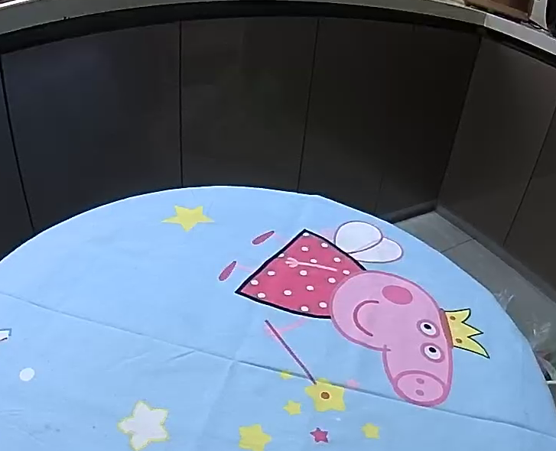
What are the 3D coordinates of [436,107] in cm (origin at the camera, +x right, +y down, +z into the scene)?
(50.4, -40.5, 144.4)

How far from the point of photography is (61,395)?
1.021 feet

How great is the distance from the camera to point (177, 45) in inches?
34.32

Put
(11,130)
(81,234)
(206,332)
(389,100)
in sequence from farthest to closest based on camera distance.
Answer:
(389,100) > (11,130) > (81,234) > (206,332)

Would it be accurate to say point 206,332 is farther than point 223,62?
No

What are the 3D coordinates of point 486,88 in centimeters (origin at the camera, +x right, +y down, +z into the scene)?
(68.4, -49.8, 143.6)

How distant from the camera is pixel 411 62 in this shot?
1.276m

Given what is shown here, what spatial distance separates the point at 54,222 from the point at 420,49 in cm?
106.5

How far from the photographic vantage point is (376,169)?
1429 mm

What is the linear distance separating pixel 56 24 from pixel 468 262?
54.22 inches

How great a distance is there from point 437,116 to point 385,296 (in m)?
1.201

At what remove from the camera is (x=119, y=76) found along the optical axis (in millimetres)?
832

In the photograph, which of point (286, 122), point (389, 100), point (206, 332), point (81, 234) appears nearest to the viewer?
point (206, 332)

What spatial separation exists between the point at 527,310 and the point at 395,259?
1103 mm

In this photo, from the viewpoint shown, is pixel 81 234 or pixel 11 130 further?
pixel 11 130

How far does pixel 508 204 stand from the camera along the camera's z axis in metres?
1.480

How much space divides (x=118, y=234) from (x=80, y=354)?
169 millimetres

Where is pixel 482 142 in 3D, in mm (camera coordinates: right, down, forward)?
(694, -319, 1511)

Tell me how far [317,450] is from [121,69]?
0.773 m

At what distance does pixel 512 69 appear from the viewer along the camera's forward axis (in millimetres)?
1331

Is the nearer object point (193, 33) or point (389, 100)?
point (193, 33)

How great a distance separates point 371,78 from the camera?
1220mm

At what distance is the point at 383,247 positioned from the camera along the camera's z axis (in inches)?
19.65
